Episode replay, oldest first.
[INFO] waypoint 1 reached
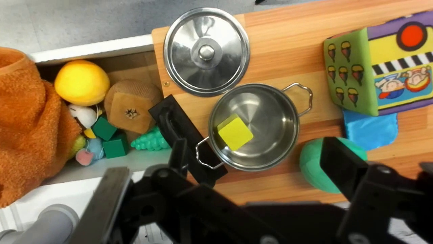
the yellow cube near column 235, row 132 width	3.3 centimetres
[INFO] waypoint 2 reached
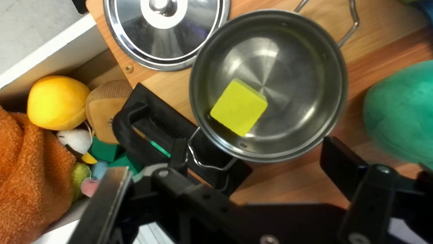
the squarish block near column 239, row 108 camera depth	19.0 centimetres
